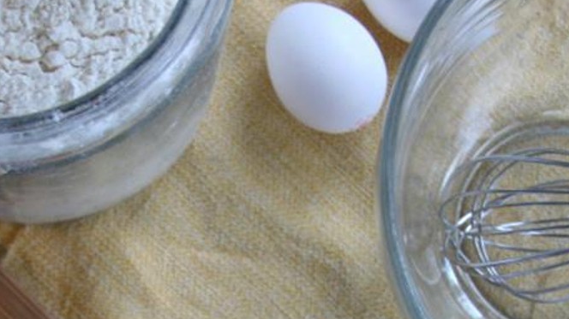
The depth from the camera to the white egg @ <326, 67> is 69.5 cm.
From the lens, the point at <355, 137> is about 72.9 cm away.
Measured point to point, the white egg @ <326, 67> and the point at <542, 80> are 9.0 cm apart.
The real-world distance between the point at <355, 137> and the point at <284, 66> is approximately 4.7 cm.
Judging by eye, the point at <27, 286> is 72.8 cm from the camera.
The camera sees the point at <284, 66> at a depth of 70.3 cm.
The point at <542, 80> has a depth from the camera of 71.1 cm.
